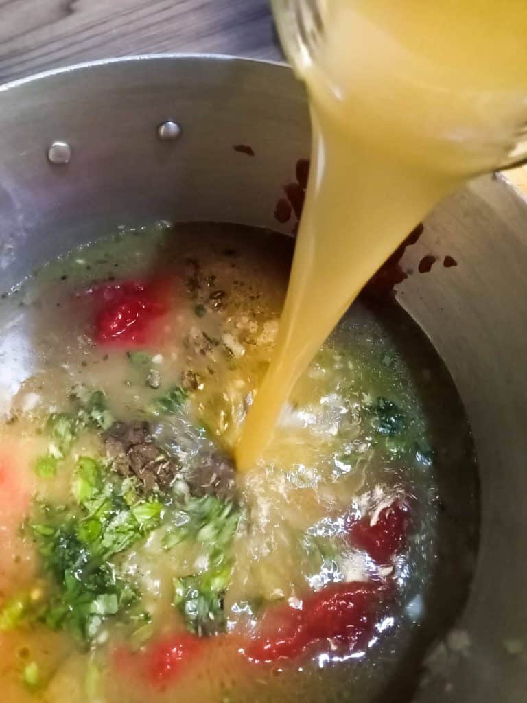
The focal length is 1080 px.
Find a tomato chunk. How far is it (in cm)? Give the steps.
Location: (319, 621)
Endpoints: (244, 649), (385, 592)
Span in the image = √((385 - 244)² + (649 - 592)²) = 152 px
Actual span ≈ 6.5 cm
Depth = focal length · actual span / span in the image = 1080 · 6.5 / 152 = 46.2 cm
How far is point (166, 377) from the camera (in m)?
0.501
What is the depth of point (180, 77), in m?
0.451
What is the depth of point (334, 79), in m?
0.382
